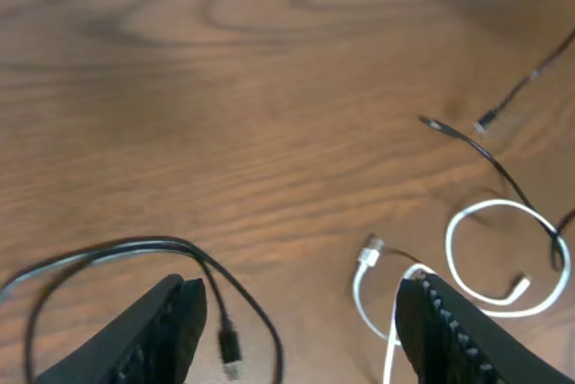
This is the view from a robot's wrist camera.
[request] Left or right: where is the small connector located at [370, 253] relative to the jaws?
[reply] Right, no doubt.
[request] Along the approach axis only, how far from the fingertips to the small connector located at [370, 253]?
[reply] Estimated 0.241 meters.
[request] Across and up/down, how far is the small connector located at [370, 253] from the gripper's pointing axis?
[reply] Shift 0.061 meters to the right and 0.190 meters down.
